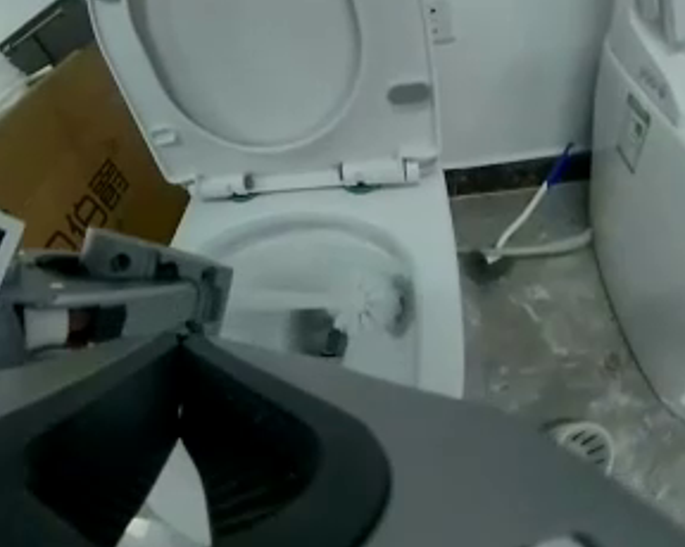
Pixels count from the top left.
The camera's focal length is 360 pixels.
> Which is at a greater distance from the camera, the spot at (103,360) or the spot at (415,298)?
Checking the spot at (103,360) against the spot at (415,298), the farther from the camera turns out to be the spot at (415,298).
> Distance of the spot at (510,272) from the lens, in centimetres?
The spot at (510,272) lies at roughly 78.4 cm from the camera.
> how far the spot at (103,360) from the spot at (112,227)
Answer in centimetres.
In the real scene, the spot at (103,360) and the spot at (112,227) are separated by 58.6 cm, point to point.
